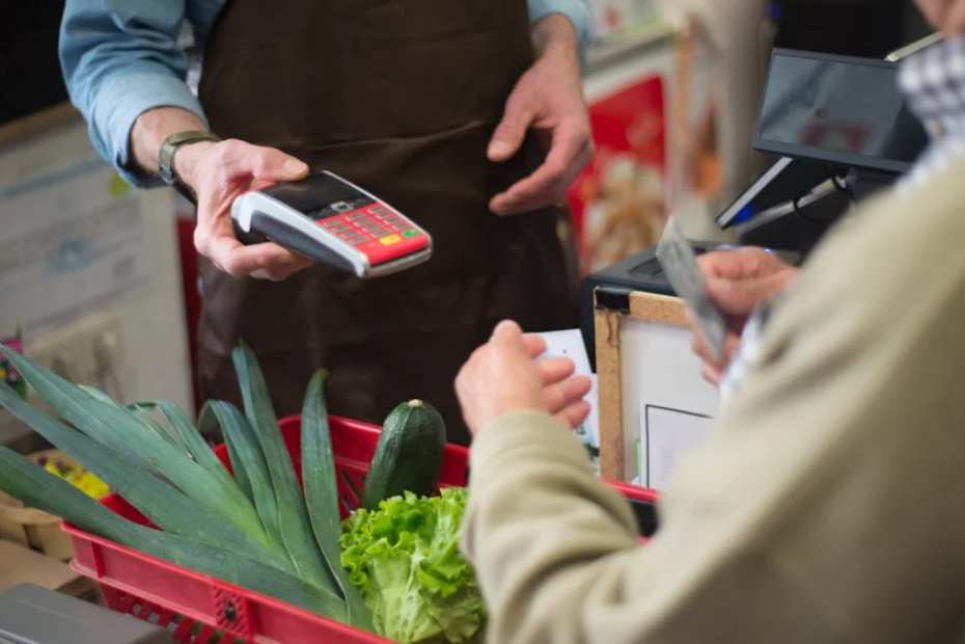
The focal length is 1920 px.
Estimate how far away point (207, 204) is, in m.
1.745
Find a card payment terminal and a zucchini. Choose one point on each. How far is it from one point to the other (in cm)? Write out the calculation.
Card payment terminal: at (331, 225), depth ≈ 159.5 cm
Zucchini: at (406, 454), depth ≈ 168.9 cm
Offset in the image plane ≈ 20.5 cm
Depth offset = 168.9 − 159.5 = 9.4 cm
Total distance = √(offset in the image plane² + depth offset²) = √(20.5² + 9.4²) = 22.6 cm
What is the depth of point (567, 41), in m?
2.141
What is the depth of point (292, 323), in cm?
202.9
